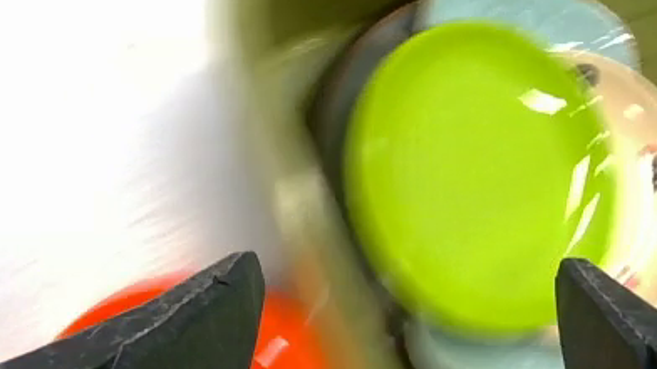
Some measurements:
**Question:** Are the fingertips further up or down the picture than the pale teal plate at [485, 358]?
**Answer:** In the picture, the fingertips appear further up.

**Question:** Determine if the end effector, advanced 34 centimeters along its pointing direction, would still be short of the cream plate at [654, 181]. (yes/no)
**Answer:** no

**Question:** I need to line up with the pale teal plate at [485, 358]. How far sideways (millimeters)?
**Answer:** The TCP must translate sideways to align with the pale teal plate at [485, 358], by 32 millimeters right.

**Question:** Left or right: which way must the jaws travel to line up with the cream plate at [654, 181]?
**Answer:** Relative to the end effector, the cream plate at [654, 181] falls on the right.

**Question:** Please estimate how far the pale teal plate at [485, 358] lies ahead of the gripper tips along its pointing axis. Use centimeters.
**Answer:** The pale teal plate at [485, 358] lies ahead of the gripper tips, along the gripper axis, by 6.1 centimeters.

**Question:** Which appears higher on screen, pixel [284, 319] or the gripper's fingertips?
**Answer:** The gripper's fingertips are higher in the 2D image.

